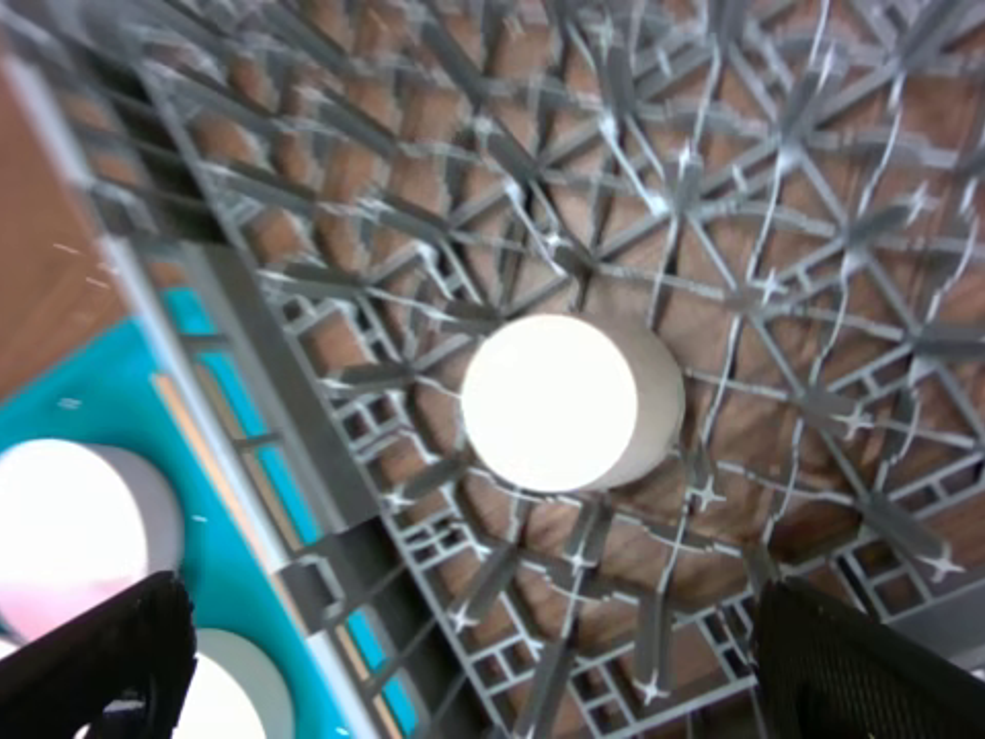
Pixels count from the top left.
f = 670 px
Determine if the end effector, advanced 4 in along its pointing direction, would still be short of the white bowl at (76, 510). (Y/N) Y
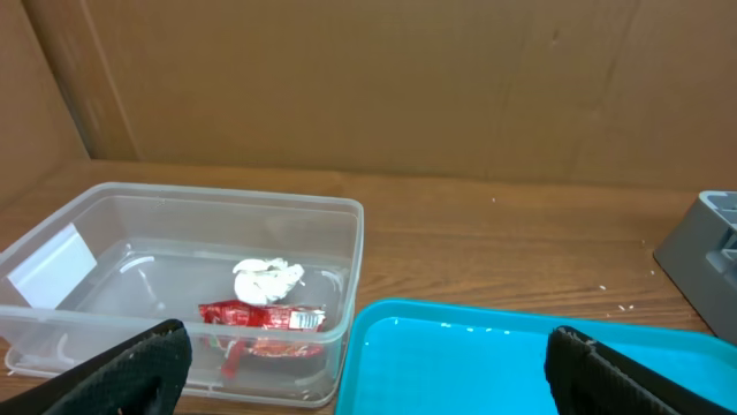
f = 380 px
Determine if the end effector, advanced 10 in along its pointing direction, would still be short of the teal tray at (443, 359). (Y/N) N
